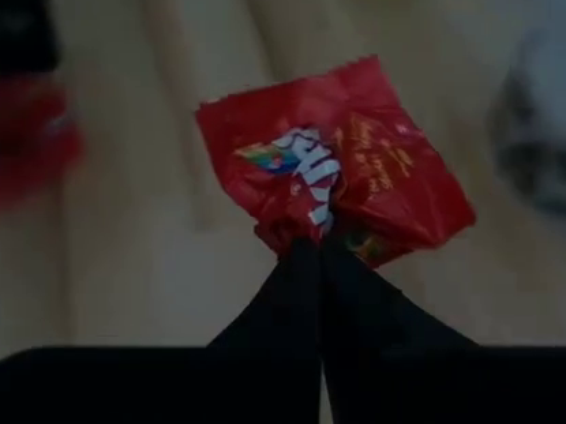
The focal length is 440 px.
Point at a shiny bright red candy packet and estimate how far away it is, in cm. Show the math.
Position in the image: (328, 162)
Edges: (238, 203), (427, 140)
Size in pixels = sqrt((427 - 238)**2 + (203 - 140)**2) = 199 px
Actual size ~ 5.2 cm
Depth = focal length * actual size / size in pixels = 440 * 5.2 / 199 = 11.5 cm
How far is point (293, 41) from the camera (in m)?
0.287
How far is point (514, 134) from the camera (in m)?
0.220
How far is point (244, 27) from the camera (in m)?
0.294
